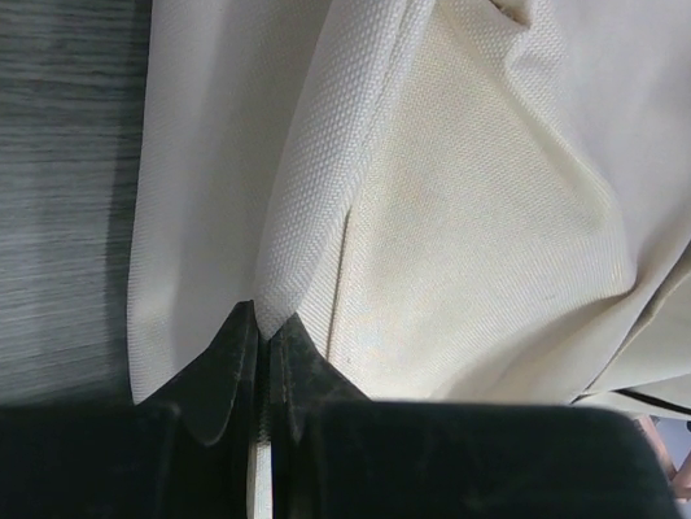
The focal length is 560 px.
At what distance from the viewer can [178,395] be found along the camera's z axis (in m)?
0.082

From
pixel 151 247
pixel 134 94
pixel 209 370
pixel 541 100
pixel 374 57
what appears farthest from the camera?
pixel 541 100

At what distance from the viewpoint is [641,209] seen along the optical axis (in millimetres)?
244

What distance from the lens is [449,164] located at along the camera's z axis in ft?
0.650

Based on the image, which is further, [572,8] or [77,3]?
[572,8]

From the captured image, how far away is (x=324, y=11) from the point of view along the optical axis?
0.141 meters

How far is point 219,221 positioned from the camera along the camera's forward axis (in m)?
0.162

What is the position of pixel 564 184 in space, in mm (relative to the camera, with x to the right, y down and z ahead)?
(77, -27, 211)

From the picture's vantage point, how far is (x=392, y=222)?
0.203 meters

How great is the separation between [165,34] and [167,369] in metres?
0.112

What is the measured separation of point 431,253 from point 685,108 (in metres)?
0.109

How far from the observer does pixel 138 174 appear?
0.524ft

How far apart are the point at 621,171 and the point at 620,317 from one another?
0.243 feet

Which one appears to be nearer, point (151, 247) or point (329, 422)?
point (329, 422)

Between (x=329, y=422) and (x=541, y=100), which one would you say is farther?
(x=541, y=100)

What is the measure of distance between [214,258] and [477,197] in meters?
0.098

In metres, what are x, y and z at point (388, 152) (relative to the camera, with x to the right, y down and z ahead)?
(0.014, -0.036, 0.190)

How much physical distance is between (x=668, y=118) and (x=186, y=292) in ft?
0.621

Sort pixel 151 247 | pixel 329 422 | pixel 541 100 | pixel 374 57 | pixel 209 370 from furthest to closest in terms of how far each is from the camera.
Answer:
pixel 541 100 → pixel 151 247 → pixel 374 57 → pixel 209 370 → pixel 329 422

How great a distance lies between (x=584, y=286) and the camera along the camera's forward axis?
248mm

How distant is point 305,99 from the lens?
0.119m

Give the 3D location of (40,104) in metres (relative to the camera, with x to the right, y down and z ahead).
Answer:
(-0.077, -0.039, 0.132)

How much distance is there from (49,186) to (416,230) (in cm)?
12.5
